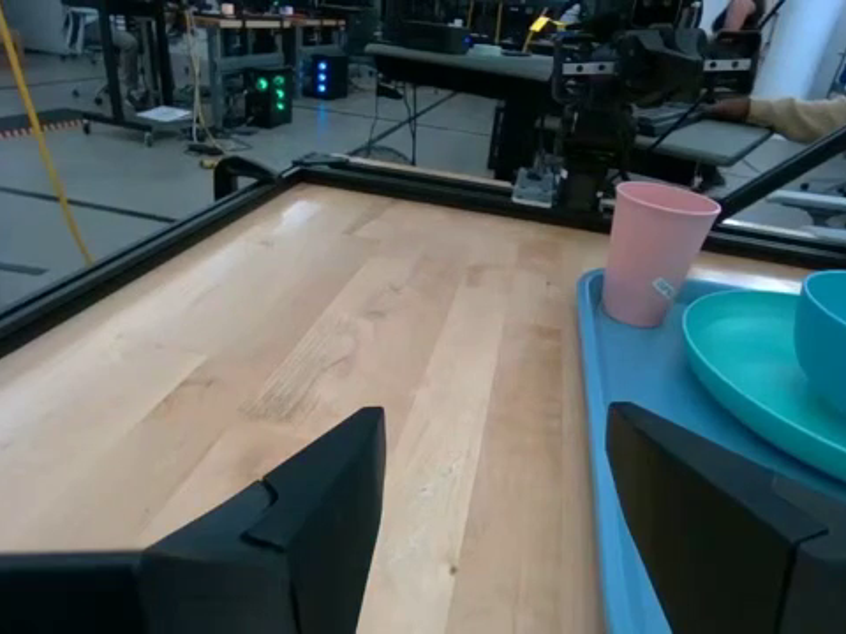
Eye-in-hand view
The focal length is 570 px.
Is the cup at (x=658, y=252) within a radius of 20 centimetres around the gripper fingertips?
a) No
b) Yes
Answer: a) No
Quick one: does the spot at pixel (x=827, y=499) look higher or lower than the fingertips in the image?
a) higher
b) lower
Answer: b) lower
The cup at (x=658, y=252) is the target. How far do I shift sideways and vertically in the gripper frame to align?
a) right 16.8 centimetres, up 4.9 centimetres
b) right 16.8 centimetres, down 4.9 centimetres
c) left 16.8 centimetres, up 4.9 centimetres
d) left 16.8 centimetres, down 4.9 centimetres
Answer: b) right 16.8 centimetres, down 4.9 centimetres
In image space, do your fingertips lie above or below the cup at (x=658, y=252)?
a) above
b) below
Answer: b) below
